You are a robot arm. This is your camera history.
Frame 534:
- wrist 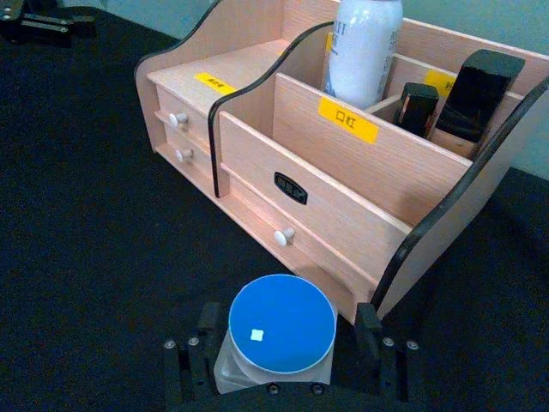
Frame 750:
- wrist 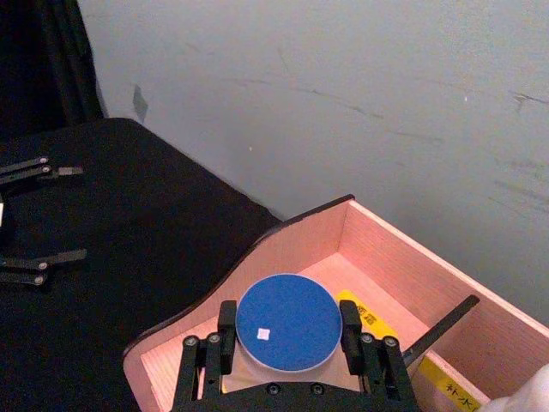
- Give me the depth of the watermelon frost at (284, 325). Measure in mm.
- Roughly 145 millimeters
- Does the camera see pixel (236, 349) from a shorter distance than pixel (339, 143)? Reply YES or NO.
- YES
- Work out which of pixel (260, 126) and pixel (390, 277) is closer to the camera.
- Pixel (390, 277)
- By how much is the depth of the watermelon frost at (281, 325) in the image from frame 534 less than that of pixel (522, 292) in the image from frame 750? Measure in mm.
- 104 millimeters
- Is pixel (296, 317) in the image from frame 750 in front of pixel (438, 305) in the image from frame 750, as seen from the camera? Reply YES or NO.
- YES
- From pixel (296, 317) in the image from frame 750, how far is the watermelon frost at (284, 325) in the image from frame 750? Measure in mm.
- Roughly 6 millimeters
